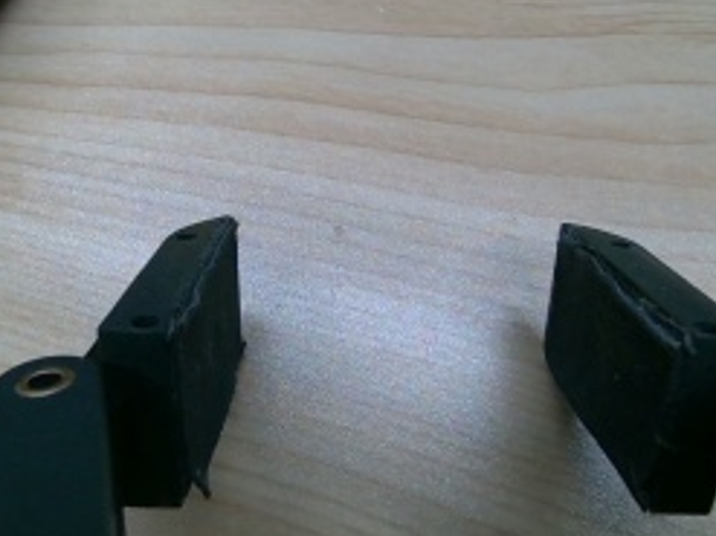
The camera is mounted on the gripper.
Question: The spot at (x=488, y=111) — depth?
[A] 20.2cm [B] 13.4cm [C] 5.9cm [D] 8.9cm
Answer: [B]

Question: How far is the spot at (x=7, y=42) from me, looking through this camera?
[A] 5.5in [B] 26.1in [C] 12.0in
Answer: [A]

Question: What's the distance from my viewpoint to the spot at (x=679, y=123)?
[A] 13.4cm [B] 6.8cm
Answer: [A]

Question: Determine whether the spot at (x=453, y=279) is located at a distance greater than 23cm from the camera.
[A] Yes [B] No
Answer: [B]

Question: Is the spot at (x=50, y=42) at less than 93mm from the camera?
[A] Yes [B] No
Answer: [B]

